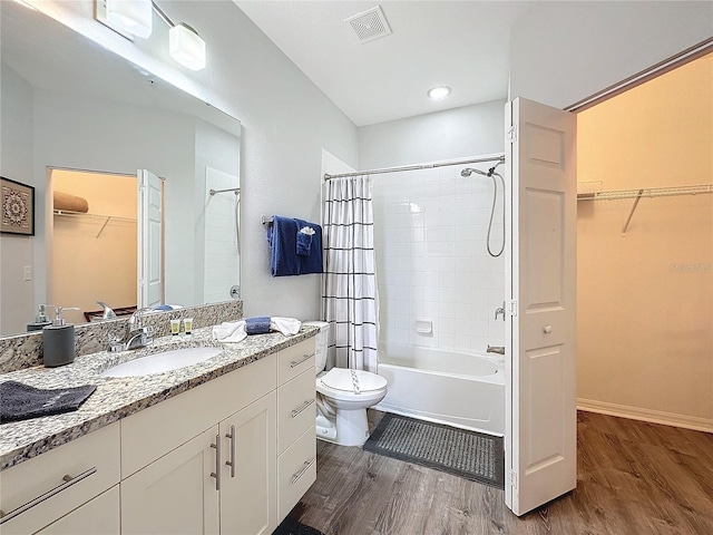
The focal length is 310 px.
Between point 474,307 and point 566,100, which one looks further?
point 474,307

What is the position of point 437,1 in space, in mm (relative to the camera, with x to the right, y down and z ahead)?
(440, -1448, 1709)

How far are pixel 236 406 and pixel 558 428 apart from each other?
5.24 feet

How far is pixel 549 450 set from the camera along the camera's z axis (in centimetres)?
160

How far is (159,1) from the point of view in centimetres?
138

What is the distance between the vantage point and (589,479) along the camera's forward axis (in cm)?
178

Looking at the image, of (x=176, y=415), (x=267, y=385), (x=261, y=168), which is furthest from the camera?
(x=261, y=168)

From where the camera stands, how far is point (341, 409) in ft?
6.75

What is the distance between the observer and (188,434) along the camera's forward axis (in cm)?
93

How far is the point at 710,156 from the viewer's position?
222 centimetres

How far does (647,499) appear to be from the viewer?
1.62 meters

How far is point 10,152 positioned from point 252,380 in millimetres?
1066

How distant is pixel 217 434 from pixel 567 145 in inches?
80.2

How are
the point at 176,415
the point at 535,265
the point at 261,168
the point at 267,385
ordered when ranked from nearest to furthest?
the point at 176,415, the point at 267,385, the point at 535,265, the point at 261,168

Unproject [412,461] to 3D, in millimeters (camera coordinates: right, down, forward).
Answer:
(345, 1194, 1925)

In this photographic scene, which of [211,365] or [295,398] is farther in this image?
[295,398]

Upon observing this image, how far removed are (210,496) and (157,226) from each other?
3.62 feet

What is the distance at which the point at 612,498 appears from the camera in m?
1.63

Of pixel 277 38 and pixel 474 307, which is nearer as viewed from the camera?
pixel 277 38

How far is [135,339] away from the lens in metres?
1.23

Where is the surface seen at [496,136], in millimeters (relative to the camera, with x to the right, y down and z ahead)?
(1226, -1148, 2750)

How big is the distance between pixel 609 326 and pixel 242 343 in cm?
281

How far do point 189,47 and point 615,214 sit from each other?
10.1 ft
